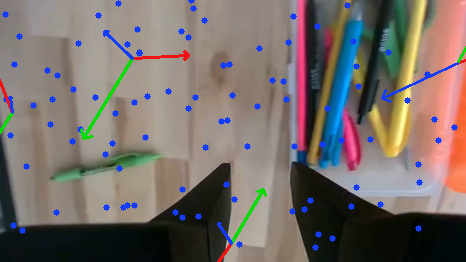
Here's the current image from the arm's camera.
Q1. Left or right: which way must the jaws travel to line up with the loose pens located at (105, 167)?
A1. left

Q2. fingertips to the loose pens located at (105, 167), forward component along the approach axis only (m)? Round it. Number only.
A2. 0.14

